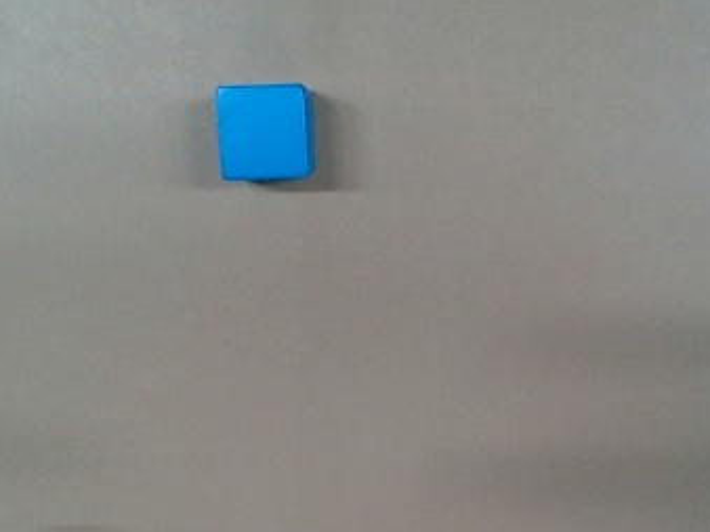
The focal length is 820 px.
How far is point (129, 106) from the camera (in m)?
0.48
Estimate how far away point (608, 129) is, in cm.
48.9
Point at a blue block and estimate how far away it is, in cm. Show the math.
Position in the image: (267, 131)
Edge pixels: (219, 132), (314, 132)
Span in pixels = 314 - 219 = 95 px
True span ≈ 5.2 cm
Depth = focal length × true span / span in pixels = 820 × 5.2 / 95 = 44.9 cm
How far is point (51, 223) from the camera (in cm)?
50.5
